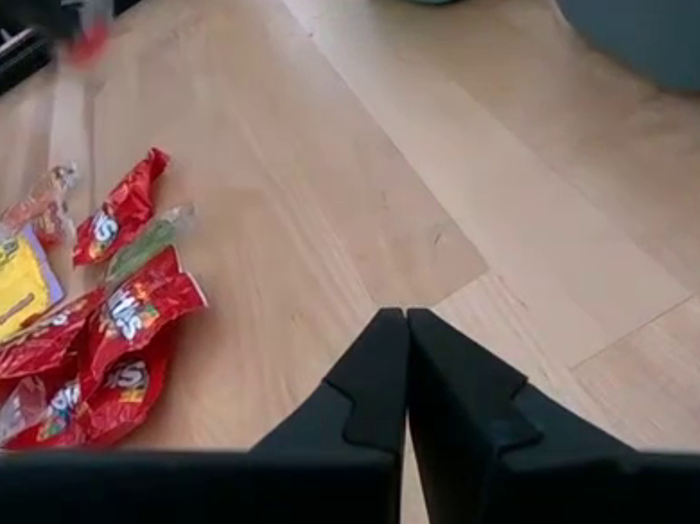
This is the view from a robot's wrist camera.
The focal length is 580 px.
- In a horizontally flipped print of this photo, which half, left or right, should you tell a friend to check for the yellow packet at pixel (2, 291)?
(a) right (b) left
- a
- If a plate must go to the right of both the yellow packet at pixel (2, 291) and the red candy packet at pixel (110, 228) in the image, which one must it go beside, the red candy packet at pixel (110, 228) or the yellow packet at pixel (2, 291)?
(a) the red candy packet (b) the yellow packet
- a
